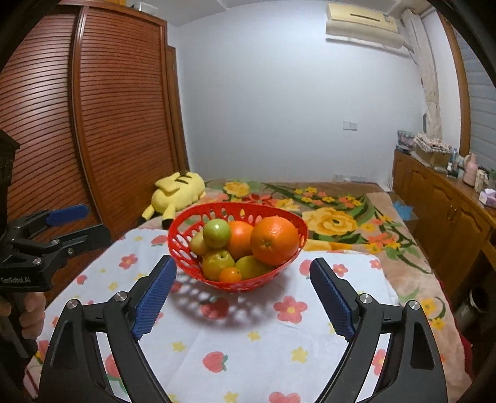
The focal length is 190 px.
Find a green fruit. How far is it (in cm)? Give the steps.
Position in the image: (216, 231)
Edges: (217, 218), (217, 248)
Size in pixels = 248 - 218 = 30 px
Real size: about 5.1 cm
Distance = focal length * real size / size in pixels = 190 * 5.1 / 30 = 32.3 cm
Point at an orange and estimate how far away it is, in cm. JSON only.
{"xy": [274, 242], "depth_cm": 25.6}
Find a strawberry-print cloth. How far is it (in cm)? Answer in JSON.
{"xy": [269, 344], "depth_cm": 21.8}
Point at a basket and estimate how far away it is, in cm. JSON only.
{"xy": [178, 249], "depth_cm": 32.1}
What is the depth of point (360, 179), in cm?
188.9
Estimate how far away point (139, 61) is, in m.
0.770
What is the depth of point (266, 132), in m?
1.981
